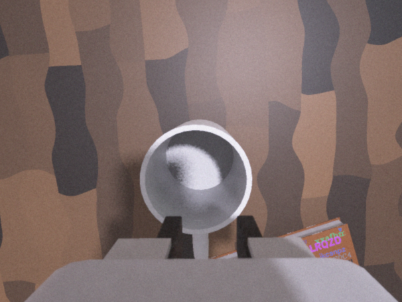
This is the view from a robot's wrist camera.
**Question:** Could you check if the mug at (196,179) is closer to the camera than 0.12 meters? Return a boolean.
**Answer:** False

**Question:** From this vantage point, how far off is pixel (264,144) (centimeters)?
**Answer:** 27.6 centimeters from the camera.

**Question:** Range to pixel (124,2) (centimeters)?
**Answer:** Depth: 26.3 centimeters.

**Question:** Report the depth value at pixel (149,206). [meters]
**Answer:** It's 0.184 meters away.

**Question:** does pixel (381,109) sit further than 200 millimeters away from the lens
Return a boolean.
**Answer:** True

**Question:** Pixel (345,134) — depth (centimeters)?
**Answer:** I'd estimate 27.4 centimeters.

